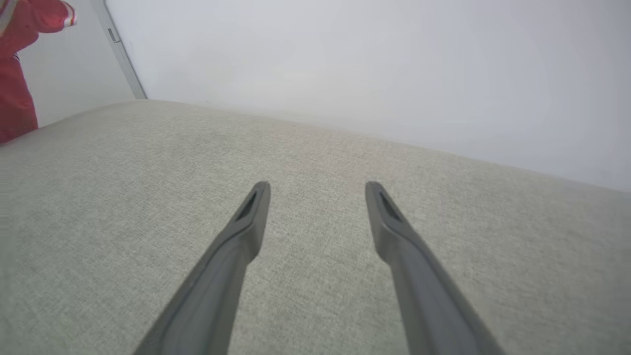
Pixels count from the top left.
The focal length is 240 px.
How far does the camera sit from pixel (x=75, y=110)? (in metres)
0.614
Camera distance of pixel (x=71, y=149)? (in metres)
0.310
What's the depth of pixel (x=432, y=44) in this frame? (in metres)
0.366
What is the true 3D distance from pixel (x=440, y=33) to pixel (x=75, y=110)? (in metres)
0.868
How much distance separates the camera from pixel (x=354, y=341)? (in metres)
0.127
